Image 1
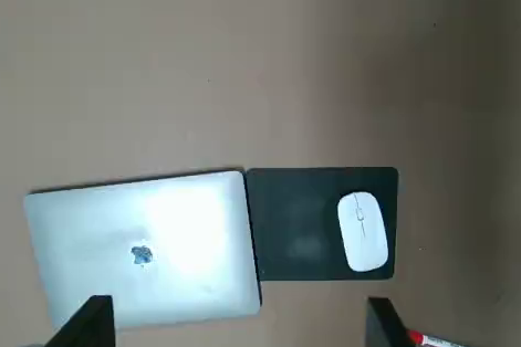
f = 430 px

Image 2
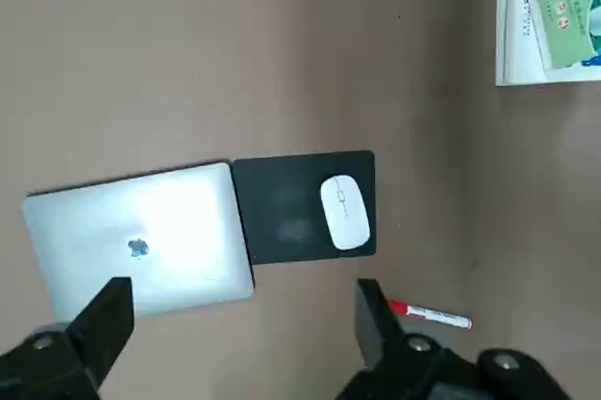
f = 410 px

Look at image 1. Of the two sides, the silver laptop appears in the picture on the left.
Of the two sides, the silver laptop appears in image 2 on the left.
